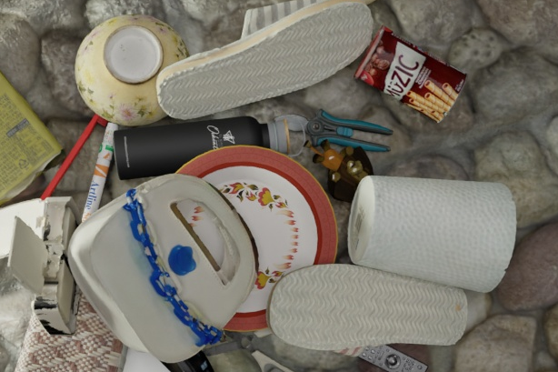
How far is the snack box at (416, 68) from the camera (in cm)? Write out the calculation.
Edges: (366, 50), (456, 100)
Physical size parallel to the image plane ≈ 12.6 cm
Size in the image = sqrt((456 - 366)^2 + (100 - 50)^2) = 103 px
Focal length ≈ 830 px
Depth = focal length * physical size / size in the image = 830 * 12.6 / 103 = 101.5 cm
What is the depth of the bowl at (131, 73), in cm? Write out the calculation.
Edges: (75, 55), (189, 55)
Physical size parallel to the image plane ≈ 13.7 cm
Size in the image = 189 - 75 = 114 px
Depth = focal length * physical size / size in the image = 830 * 13.7 / 114 = 99.7 cm
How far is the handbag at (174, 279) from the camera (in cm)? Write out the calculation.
Edges: (113, 199), (217, 341)
Physical size parallel to the image plane ≈ 19.8 cm
Size in the image = sqrt((217 - 113)^2 + (341 - 199)^2) = 176 px
Depth = focal length * physical size / size in the image = 830 * 19.8 / 176 = 93.4 cm
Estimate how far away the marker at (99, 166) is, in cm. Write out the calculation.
Edges: (113, 122), (86, 219)
Physical size parallel to the image plane ≈ 12.5 cm
Size in the image = sqrt((113 - 86)^2 + (219 - 122)^2) = 101 px
Depth = focal length * physical size / size in the image = 830 * 12.5 / 101 = 102.7 cm
